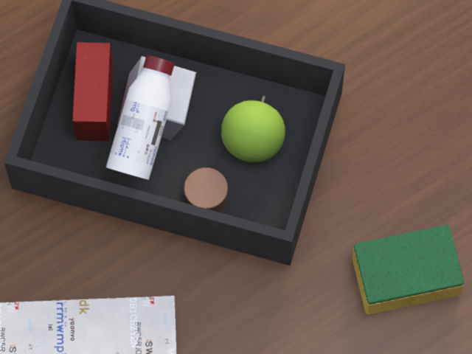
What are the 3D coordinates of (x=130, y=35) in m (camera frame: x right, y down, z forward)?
(-0.111, -0.149, 2.224)

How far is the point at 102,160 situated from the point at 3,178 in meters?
0.10

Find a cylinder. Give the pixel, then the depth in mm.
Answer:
(206, 189), 2159 mm

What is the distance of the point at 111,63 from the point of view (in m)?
2.22

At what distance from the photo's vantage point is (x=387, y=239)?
2125 mm

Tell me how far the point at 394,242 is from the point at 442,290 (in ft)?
0.22

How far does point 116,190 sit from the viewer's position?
2109 mm

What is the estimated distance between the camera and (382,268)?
211.4 centimetres

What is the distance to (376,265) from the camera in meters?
2.12

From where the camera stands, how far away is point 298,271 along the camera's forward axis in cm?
215.6

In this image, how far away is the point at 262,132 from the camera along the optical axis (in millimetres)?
2141

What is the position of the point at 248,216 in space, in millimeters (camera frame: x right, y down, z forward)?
(13, 41, 2175)

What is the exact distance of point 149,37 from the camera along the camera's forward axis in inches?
87.14

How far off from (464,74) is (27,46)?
1.525 feet

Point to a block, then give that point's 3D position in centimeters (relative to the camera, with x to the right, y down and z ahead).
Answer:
[93, 91], at (-14.6, -8.7, 216.7)

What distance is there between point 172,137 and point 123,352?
237mm

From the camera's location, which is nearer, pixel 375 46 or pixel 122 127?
pixel 122 127
